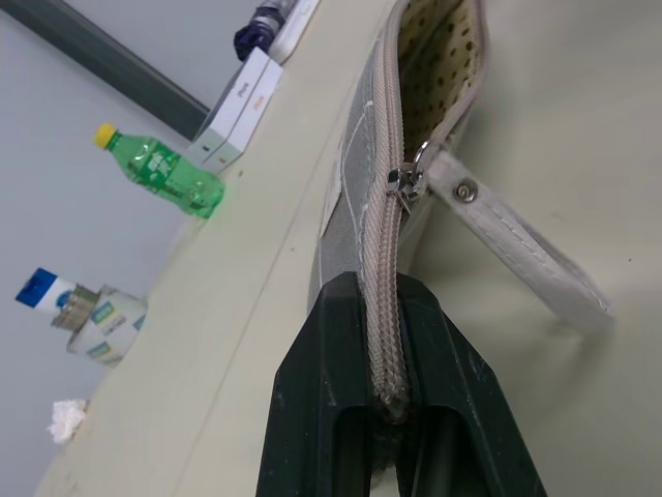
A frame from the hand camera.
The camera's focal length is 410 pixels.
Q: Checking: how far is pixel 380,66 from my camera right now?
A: 10.4 cm
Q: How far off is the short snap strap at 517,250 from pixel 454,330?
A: 2.9 cm
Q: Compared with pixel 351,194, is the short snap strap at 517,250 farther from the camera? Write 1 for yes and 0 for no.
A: 0
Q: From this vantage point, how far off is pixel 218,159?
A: 57.8 cm
